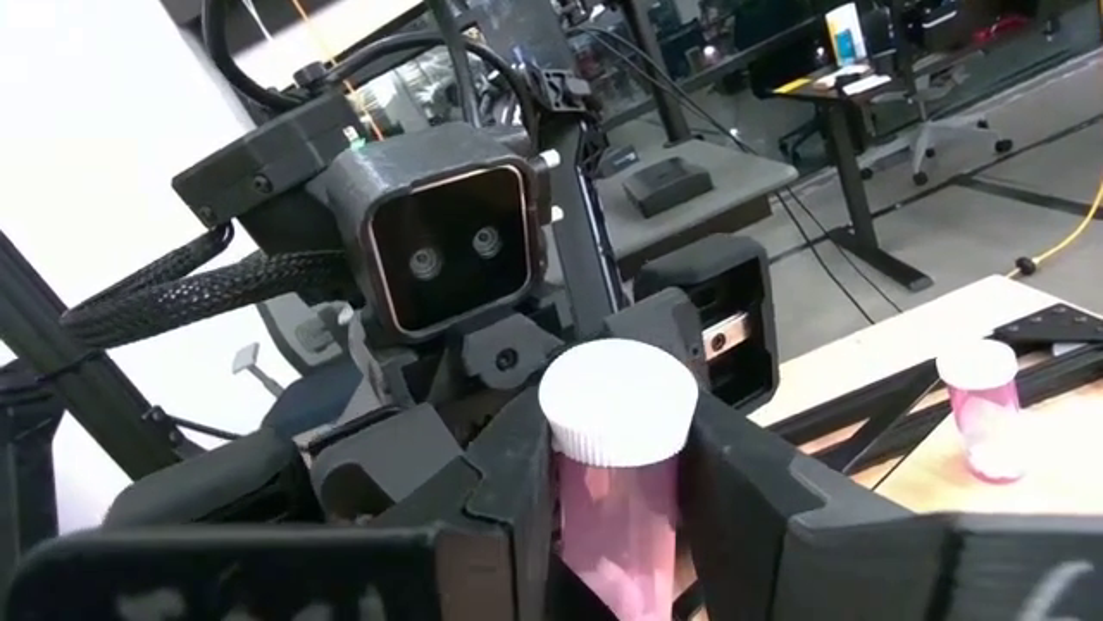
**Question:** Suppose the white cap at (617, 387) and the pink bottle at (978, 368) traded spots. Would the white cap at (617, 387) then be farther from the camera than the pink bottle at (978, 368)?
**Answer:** yes

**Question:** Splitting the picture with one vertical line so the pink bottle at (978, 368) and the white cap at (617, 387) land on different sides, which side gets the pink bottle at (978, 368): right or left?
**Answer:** right

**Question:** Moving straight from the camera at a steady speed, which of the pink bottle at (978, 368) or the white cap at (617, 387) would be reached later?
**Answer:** the pink bottle

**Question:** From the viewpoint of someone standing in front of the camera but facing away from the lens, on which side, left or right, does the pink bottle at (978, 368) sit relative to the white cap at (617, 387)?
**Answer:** right

